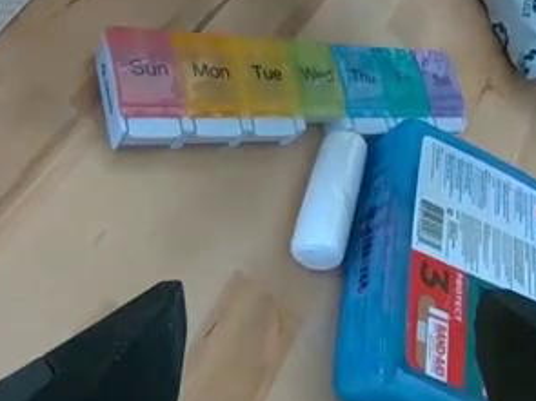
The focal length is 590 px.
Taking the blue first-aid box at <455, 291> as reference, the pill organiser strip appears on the left side in the photo.
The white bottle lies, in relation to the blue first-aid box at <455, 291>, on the left side of it in the image.
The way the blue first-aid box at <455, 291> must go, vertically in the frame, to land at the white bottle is up.
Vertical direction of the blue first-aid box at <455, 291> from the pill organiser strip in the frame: down
